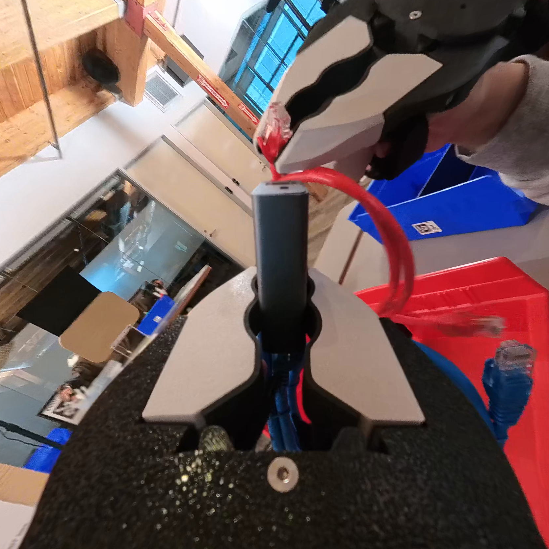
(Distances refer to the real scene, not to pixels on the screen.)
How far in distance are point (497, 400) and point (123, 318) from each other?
1681 millimetres

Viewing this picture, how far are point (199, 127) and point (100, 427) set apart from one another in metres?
5.490

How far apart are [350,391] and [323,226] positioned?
3.237 m

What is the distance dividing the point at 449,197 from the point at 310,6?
21.734ft

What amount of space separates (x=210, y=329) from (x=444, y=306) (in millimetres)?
310

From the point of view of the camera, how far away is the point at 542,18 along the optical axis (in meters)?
1.226

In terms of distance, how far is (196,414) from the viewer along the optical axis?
6.2 cm

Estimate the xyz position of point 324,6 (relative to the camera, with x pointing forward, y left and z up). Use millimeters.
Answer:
(3937, -713, 3721)

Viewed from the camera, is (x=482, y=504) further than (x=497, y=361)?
No

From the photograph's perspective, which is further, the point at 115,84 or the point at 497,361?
the point at 115,84

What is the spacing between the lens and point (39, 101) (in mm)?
3464

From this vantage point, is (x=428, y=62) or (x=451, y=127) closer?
(x=428, y=62)

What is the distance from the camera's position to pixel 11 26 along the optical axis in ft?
7.875

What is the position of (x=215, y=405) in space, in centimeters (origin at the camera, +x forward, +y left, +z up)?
(6.4, 1.4, -3.3)

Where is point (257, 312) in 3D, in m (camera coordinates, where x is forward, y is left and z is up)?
(0.104, 0.006, -0.015)

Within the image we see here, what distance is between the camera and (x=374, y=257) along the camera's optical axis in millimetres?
585

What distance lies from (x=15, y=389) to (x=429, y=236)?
399.3 cm

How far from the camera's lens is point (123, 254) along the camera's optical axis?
3658 mm

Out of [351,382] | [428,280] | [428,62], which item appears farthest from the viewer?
[428,280]

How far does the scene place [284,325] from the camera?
97 mm

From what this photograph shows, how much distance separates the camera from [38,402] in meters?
2.844

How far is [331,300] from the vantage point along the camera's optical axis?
102 millimetres

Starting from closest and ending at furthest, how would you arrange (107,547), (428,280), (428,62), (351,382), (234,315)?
1. (107,547)
2. (351,382)
3. (234,315)
4. (428,62)
5. (428,280)
